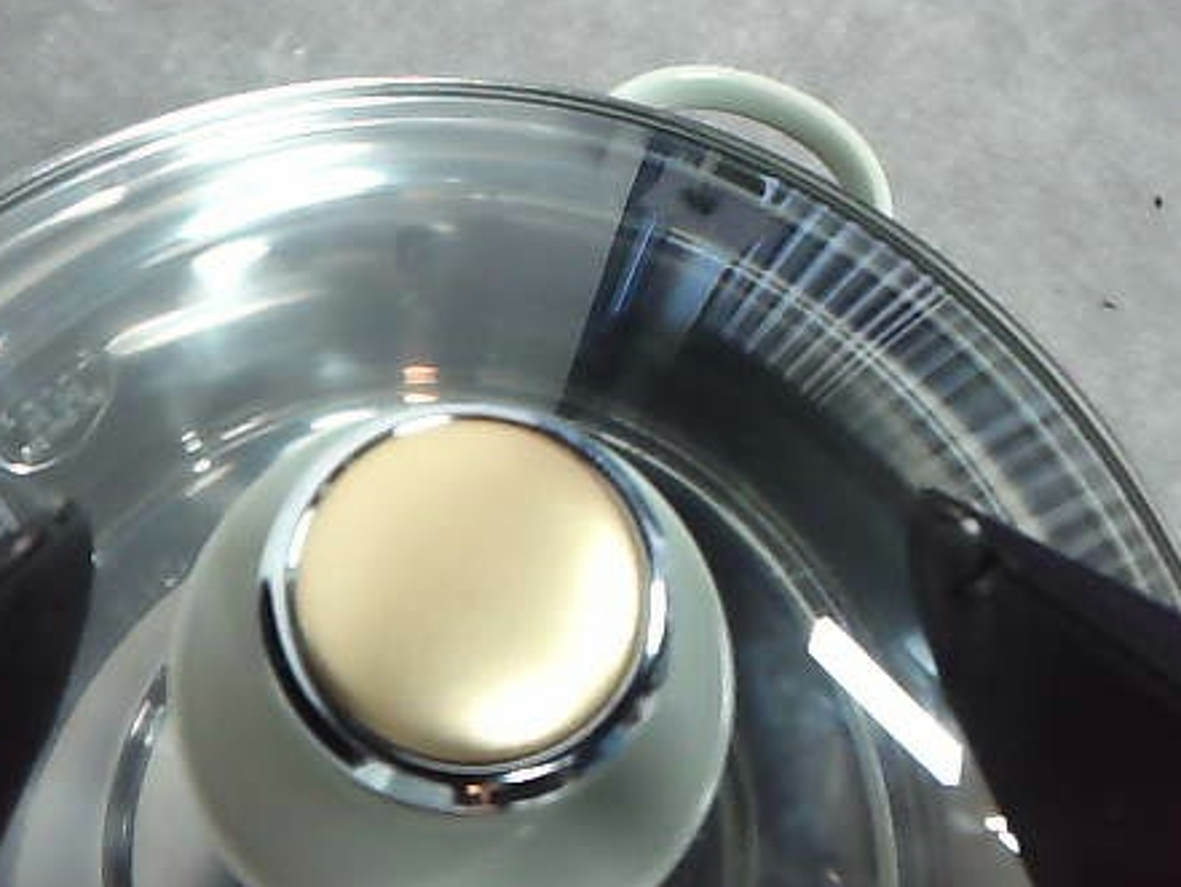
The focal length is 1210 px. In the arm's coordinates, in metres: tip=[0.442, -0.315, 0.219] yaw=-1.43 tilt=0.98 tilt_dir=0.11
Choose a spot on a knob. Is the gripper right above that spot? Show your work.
Knob: pixel (469, 590)
Spot straight below the gripper: (498, 557)
Offset right in the picture ≈ -0.004 m
Offset up in the picture ≈ -0.004 m
Picture right, in the arm's axes = (cos(yaw), sin(yaw)) = (cos(-1.43), sin(-1.43)) = (0.140, -0.990)
Picture up, in the arm's axes = (-sin(yaw), cos(yaw)) = (0.990, 0.140)
Move = offset right · picture right + offset up · picture up = -0.004 · (0.140, -0.990) + (-0.004) · (0.990, 0.140) = (-0.005, 0.003) m
Goal = tip + move = (0.442, -0.315) + (-0.005, 0.003) = (0.437, -0.312) m
Length of the move = √((-0.005)² + 0.003²) = 0.006 m
Lined up (within 0.02 m)? 0.006 < 0.02, so yes
